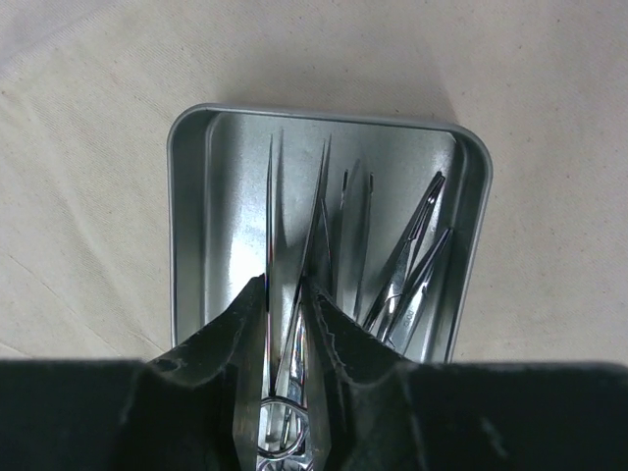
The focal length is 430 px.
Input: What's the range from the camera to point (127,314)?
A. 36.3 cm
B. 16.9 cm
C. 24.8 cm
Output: B.
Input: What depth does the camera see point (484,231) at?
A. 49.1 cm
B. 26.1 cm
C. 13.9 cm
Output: C.
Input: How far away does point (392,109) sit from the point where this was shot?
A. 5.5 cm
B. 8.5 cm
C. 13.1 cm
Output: C.
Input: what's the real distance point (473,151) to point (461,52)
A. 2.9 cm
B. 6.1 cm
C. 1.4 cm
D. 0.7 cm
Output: A.
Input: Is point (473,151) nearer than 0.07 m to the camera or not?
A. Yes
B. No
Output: B.
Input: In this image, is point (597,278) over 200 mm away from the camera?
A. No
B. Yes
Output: A.
